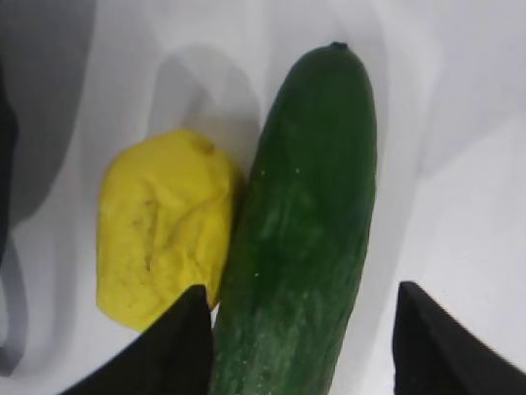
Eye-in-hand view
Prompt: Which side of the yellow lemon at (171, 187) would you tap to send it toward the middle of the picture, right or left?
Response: left

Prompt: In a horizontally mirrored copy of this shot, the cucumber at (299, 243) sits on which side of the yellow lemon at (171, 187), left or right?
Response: left

